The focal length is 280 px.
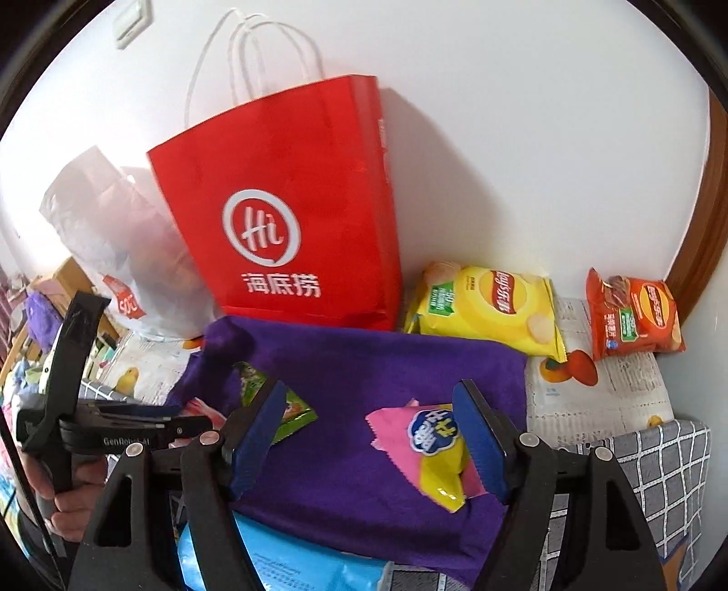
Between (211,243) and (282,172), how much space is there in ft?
0.424

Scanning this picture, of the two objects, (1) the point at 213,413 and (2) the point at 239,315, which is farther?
(2) the point at 239,315

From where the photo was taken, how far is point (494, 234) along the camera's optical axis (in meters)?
0.307

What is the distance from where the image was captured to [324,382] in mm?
289

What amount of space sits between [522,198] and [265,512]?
0.396m

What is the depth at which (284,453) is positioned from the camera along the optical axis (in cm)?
23.3

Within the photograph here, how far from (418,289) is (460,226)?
92mm

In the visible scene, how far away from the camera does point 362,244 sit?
0.228 m

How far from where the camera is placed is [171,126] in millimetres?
245

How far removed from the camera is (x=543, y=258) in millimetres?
313

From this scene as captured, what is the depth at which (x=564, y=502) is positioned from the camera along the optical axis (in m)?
0.156

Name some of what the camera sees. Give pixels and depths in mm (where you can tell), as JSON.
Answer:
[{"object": "purple cloth", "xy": [364, 363], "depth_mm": 296}, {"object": "blue packet", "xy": [282, 559]}, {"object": "pink-and-yellow packet", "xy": [432, 449], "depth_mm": 158}, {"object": "yellow chip bag", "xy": [492, 309], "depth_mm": 284}, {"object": "white plastic bag", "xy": [127, 245]}, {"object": "red paper bag", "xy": [291, 227], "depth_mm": 231}]

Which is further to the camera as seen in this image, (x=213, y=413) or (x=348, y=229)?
(x=213, y=413)

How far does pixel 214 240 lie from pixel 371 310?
0.182 m

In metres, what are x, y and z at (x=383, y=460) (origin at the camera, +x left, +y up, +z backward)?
(-0.012, -0.132, -0.221)

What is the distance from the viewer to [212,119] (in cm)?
16.4

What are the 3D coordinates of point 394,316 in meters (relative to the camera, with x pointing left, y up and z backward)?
(-0.027, -0.008, -0.309)

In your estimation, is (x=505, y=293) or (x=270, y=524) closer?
(x=270, y=524)
